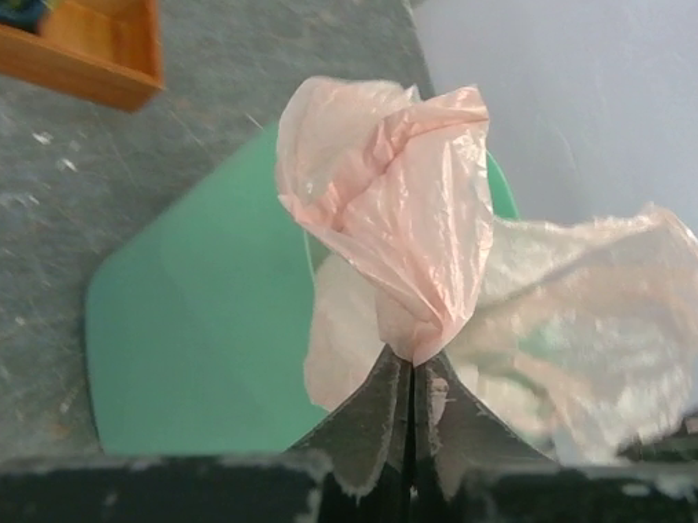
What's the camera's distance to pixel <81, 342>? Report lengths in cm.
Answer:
Approximately 44.5 centimeters
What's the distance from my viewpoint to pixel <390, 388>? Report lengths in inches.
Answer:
Approximately 4.1 inches
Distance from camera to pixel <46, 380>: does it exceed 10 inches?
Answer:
Yes
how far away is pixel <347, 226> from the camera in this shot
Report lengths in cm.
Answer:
Approximately 13.9 centimeters
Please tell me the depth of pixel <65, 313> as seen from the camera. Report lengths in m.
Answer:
Approximately 0.443 meters
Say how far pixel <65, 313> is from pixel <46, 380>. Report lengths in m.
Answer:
Approximately 0.049 meters
